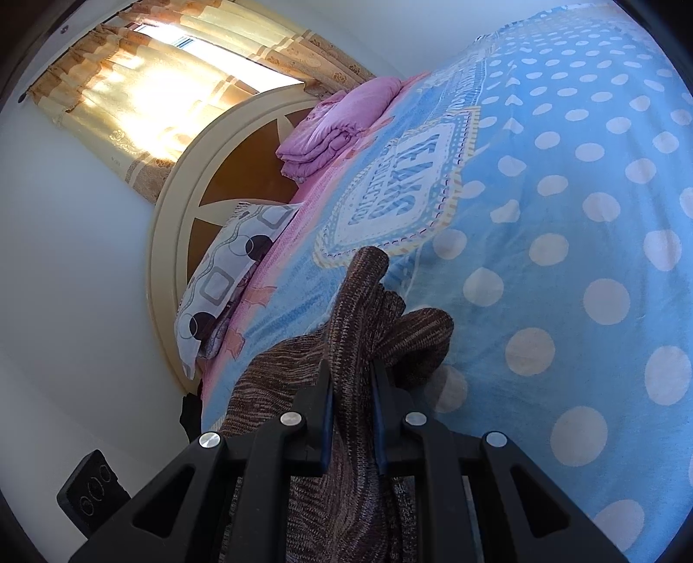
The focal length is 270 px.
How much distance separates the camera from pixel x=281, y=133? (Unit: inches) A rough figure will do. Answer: Estimated at 42 inches.
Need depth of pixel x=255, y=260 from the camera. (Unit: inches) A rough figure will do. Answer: Maybe 28 inches.
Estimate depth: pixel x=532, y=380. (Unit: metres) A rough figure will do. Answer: 0.11 metres or so.
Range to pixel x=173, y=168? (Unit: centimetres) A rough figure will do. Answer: It's roughly 82 centimetres from the lens.
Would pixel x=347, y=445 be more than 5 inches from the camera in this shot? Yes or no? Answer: No.
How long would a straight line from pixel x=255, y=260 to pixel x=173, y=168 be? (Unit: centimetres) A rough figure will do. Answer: roughly 63 centimetres
